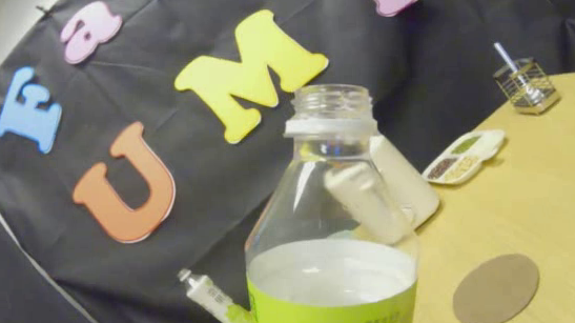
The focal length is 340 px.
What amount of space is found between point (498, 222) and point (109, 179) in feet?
2.959

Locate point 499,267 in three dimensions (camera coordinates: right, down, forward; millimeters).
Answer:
(226, 124, 293)

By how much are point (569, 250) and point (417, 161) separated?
55.5cm

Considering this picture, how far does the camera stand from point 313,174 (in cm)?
10.4

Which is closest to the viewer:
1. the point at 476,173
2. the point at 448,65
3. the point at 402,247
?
the point at 402,247

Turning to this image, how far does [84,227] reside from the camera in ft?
2.744

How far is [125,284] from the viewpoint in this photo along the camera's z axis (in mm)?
805

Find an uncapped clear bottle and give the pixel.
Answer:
(332,295)

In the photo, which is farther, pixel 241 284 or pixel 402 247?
pixel 241 284

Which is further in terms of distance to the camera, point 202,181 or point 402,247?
point 202,181

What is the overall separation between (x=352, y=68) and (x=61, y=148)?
2.823ft

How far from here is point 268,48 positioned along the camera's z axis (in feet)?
2.665

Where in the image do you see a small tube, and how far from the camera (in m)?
[217, 302], 0.564 m

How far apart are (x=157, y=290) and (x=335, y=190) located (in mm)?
888

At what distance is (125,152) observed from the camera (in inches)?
33.25

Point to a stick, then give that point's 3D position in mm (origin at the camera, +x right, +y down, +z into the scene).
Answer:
(506,58), at (429, -269, 562)

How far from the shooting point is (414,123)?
2.544ft

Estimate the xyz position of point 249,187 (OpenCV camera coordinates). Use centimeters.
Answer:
(-9.2, 7.1, 81.5)

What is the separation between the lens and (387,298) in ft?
0.285

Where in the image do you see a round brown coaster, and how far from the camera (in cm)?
[495, 290], 26.7 cm

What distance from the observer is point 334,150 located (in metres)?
0.105
